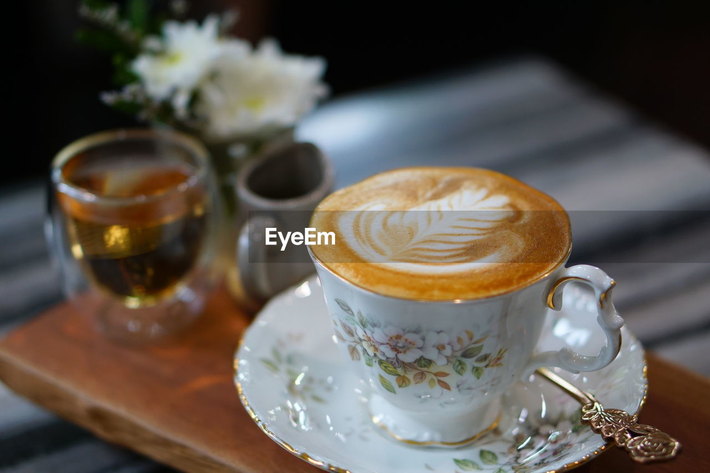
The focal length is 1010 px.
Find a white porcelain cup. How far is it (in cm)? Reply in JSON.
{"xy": [455, 350], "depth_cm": 33.0}
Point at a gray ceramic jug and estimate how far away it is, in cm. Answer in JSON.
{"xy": [279, 209], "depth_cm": 41.4}
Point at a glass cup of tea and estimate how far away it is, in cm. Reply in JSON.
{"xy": [133, 230], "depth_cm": 41.1}
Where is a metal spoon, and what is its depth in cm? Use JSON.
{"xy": [619, 425], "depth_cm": 33.6}
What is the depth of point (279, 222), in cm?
41.6
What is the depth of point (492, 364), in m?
0.338
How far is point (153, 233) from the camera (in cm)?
41.5
